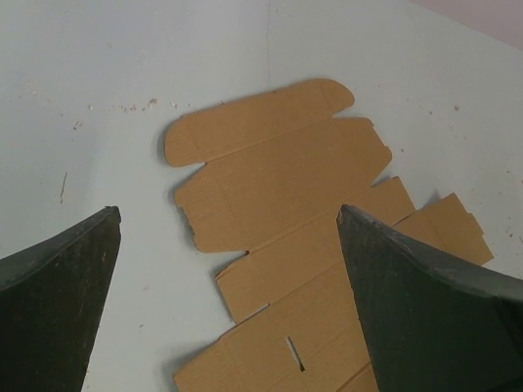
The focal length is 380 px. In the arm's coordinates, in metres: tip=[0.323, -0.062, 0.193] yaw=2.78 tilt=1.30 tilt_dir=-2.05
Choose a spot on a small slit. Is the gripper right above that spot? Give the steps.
Small slit: at (294, 353)
Going straight down, the gripper lands at: (144, 271)
Gap right in the image ≈ 0.132 m
Gap up in the image ≈ -0.062 m
Image right, in the arm's axes = (cos(yaw), sin(yaw)) = (cos(2.78), sin(2.78)) = (-0.935, 0.354)
Image up, in the arm's axes = (-sin(yaw), cos(yaw)) = (-0.354, -0.935)
Move = gap right * image right + gap up * image up = 0.132 * (-0.935, 0.354) + (-0.062) * (-0.354, -0.935) = (-0.101, 0.105) m
Target = tip + move = (0.323, -0.062) + (-0.101, 0.105) = (0.222, 0.043) m
Distance to move = sqrt((-0.101)^2 + 0.105^2) = 0.146 m
Lined up (within 0.02 m)? 0.146 >= 0.02, so no
